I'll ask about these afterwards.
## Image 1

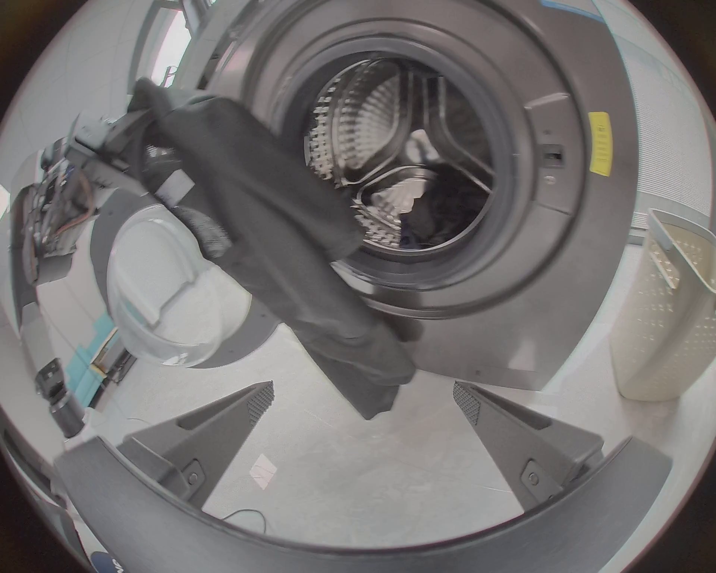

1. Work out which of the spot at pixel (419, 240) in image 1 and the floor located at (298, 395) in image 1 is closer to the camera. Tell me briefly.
Should be the spot at pixel (419, 240) in image 1.
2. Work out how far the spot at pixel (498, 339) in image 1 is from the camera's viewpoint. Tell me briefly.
0.265 m, roughly.
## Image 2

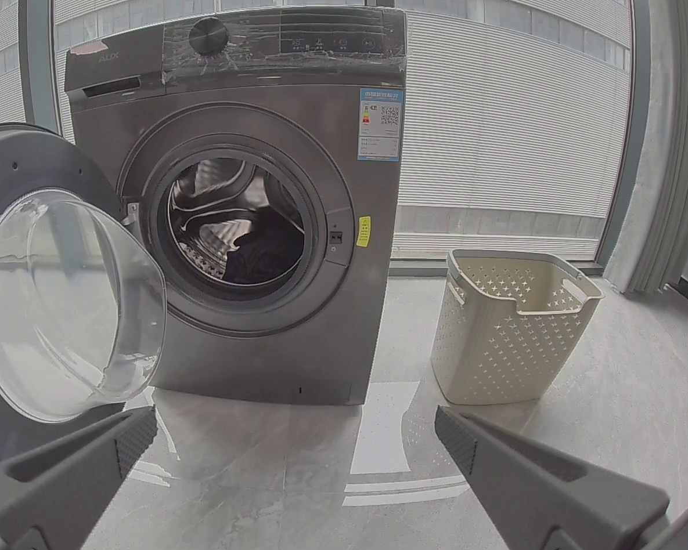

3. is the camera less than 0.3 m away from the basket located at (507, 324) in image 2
no
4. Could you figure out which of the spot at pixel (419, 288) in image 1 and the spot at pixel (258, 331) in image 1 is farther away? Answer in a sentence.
The spot at pixel (258, 331) in image 1 is the farther one.
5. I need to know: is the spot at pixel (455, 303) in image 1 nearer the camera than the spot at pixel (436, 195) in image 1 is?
yes
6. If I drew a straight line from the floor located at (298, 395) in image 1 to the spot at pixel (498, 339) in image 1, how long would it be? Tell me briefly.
Just about 0.561 m.
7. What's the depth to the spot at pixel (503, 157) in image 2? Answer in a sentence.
It's about 1.175 m away.
